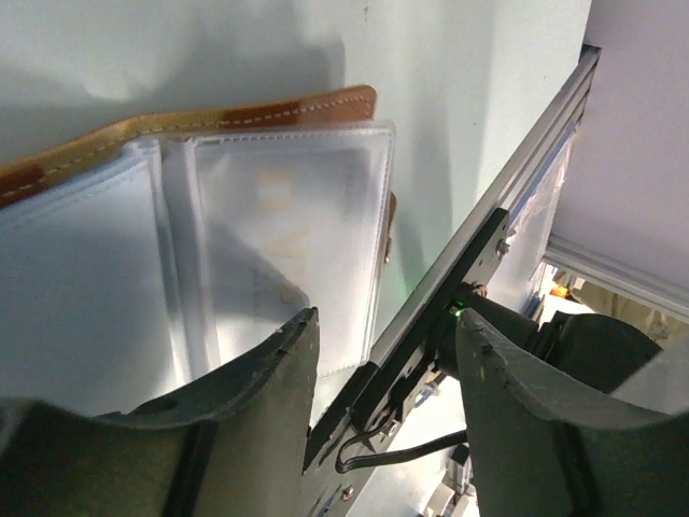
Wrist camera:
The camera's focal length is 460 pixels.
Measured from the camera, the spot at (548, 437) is 6 centimetres away.
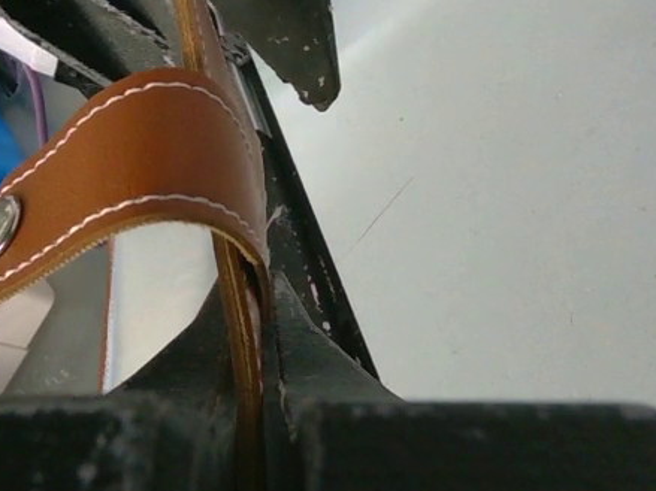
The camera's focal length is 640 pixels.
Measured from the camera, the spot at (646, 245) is 34 centimetres away.
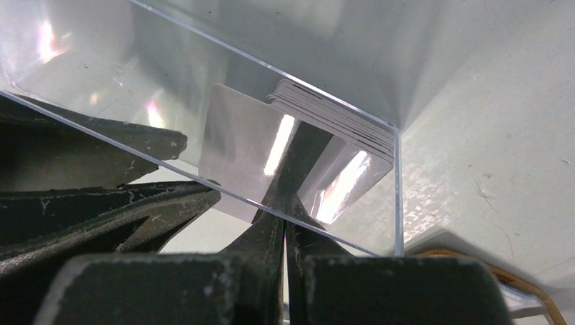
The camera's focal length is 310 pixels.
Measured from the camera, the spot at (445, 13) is 9 centimetres away.
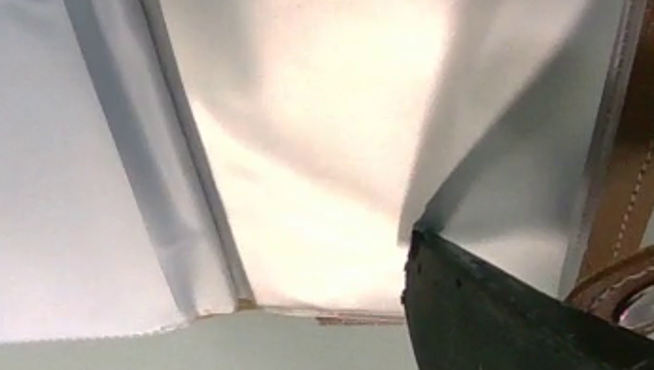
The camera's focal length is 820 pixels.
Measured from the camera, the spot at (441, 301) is 13 centimetres away.
